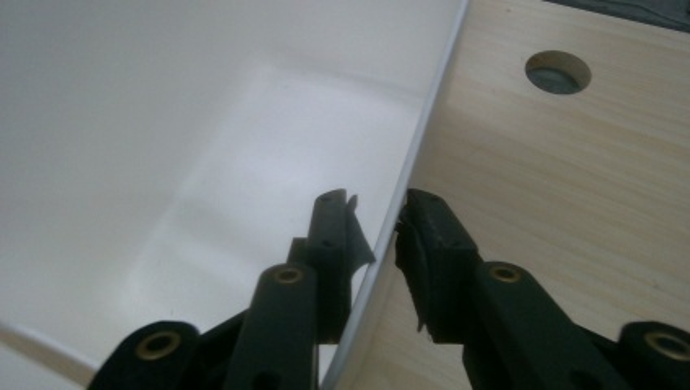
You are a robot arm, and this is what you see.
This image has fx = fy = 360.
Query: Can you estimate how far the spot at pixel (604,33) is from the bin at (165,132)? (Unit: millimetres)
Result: around 365 mm
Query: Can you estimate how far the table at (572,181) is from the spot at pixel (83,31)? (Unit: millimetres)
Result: around 323 mm
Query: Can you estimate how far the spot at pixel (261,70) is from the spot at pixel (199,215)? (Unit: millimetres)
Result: around 131 mm
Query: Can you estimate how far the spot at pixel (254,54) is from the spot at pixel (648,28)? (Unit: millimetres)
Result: around 331 mm
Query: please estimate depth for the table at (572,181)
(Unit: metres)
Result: around 0.239 m
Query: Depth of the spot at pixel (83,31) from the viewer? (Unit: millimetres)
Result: around 208 mm
